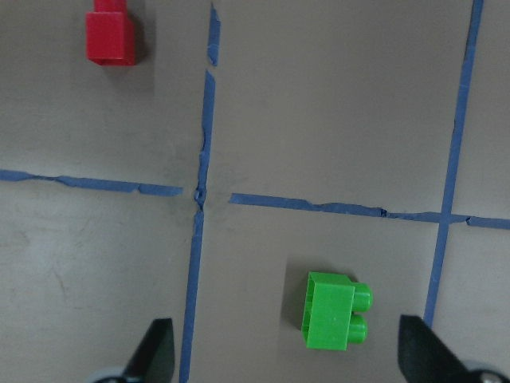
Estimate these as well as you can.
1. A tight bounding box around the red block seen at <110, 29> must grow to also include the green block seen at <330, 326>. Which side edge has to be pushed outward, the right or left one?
Right
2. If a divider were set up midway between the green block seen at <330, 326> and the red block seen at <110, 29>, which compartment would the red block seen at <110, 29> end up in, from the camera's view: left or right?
Left
